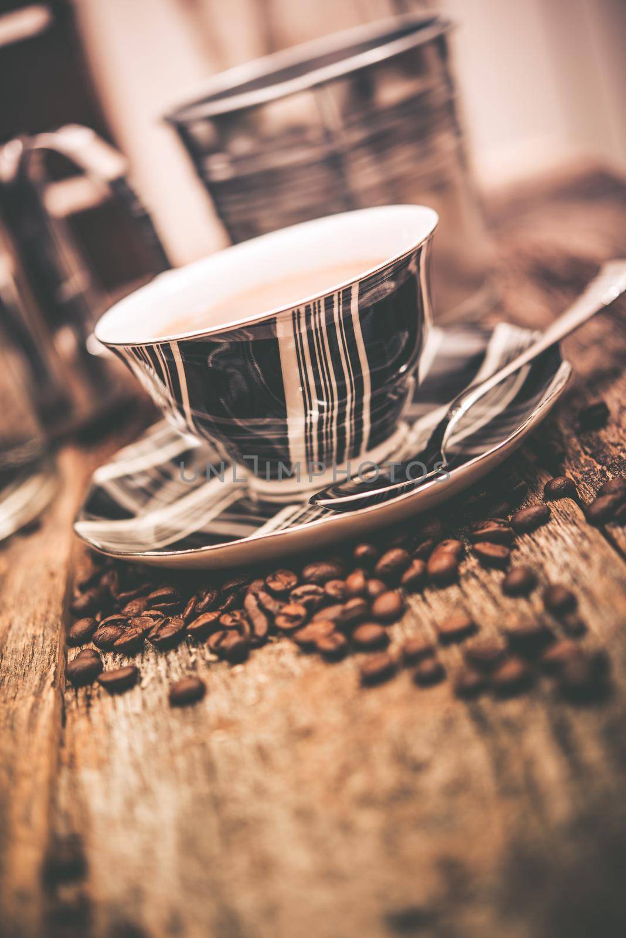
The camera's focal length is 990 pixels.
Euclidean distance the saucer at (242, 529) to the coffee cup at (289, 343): 5.3 cm.
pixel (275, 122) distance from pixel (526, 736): 21.9 cm.
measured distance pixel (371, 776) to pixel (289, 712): 2.6 cm.
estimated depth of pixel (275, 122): 32.7 cm.
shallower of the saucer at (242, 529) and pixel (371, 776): Pixel (371, 776).
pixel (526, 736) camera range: 19.7 cm.
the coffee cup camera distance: 24.6 cm.
